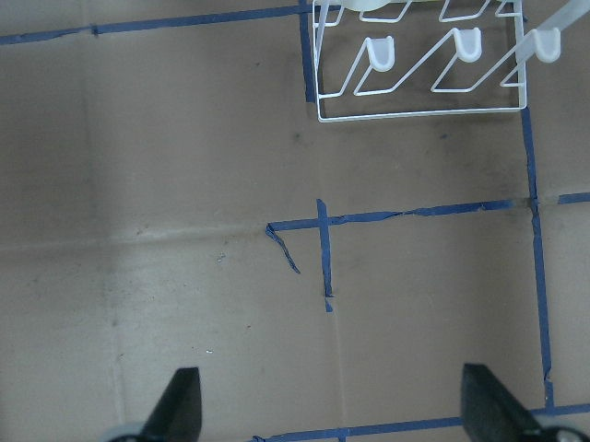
Is the rack @ x=419, y=83 inside 30 centimetres of the manipulator's finger tips? Answer yes or no.

no

